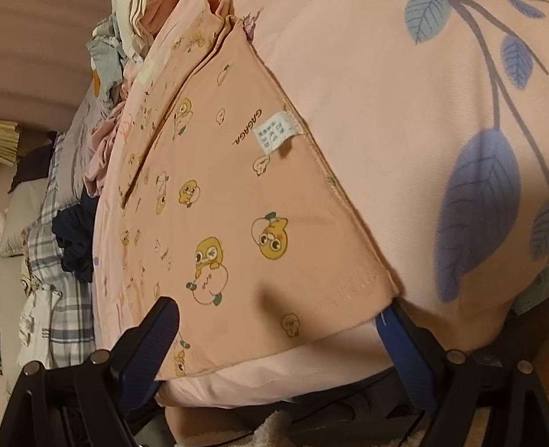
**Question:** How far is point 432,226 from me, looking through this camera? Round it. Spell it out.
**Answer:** four inches

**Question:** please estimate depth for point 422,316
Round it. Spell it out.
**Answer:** four inches

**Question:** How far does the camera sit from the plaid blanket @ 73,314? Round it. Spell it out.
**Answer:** twenty-six inches

